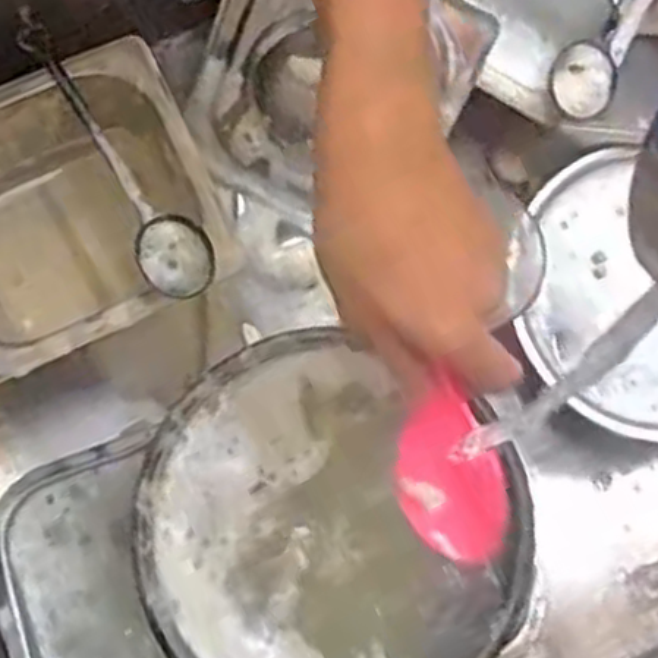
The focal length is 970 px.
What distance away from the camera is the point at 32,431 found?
0.642 meters

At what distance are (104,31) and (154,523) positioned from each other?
13.77 inches

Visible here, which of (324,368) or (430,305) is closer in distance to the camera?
(430,305)

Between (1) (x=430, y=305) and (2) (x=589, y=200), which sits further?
(2) (x=589, y=200)

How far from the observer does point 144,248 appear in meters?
0.554

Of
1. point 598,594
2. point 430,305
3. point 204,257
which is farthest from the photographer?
point 598,594

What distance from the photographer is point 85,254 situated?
2.193ft

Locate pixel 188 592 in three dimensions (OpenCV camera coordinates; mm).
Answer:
(-79, 147, 561)

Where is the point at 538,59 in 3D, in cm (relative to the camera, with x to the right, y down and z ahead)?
(15.2, -19.6, 69.4)

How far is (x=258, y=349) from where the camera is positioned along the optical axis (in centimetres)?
57.0

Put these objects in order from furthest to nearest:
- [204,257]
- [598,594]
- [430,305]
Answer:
[598,594]
[204,257]
[430,305]

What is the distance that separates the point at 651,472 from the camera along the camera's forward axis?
2.113 feet

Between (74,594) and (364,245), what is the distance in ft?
1.041

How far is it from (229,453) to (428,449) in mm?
128

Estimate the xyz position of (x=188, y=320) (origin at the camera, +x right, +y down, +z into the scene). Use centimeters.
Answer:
(-9.5, -0.6, 65.6)

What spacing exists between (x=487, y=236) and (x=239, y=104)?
0.252 m

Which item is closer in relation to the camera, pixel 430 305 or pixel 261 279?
pixel 430 305

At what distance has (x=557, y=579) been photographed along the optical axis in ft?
2.065

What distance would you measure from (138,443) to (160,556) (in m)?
0.079

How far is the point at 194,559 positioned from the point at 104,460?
89mm

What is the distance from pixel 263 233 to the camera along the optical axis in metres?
0.646

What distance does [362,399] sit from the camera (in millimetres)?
602

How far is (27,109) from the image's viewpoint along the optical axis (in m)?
0.595
